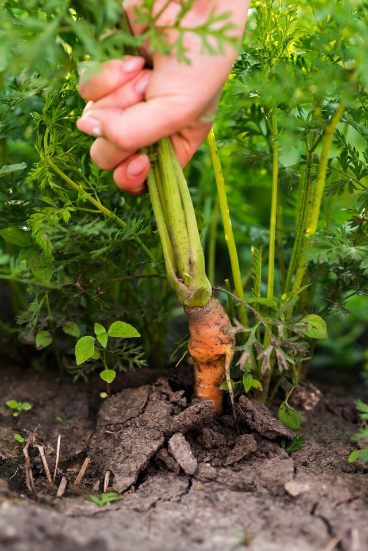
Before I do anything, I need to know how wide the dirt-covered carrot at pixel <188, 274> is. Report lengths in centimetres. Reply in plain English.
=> The dirt-covered carrot at pixel <188, 274> is roughly 2.6 centimetres across.
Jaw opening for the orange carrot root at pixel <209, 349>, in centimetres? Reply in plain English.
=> The width across the orange carrot root at pixel <209, 349> works out to 3.4 centimetres.
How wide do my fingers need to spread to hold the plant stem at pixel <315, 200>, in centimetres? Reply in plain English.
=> A grasp on the plant stem at pixel <315, 200> requires a jaw opening of about 0.7 centimetres.
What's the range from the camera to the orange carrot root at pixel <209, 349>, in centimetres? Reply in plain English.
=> The depth of the orange carrot root at pixel <209, 349> is 55.9 centimetres.
